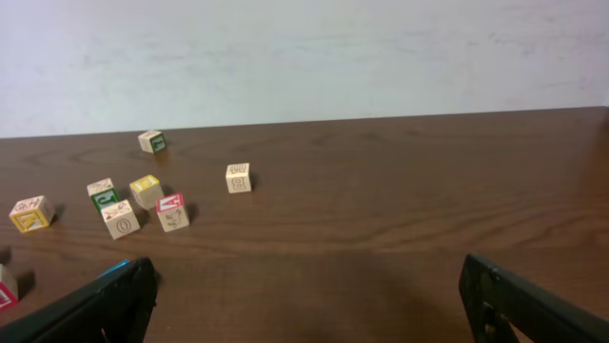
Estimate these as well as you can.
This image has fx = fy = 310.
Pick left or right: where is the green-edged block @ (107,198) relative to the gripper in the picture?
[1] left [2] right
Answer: 1
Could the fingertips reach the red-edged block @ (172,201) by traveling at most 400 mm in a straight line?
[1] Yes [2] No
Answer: 1
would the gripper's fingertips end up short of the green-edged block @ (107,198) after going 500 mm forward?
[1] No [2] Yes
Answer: 1
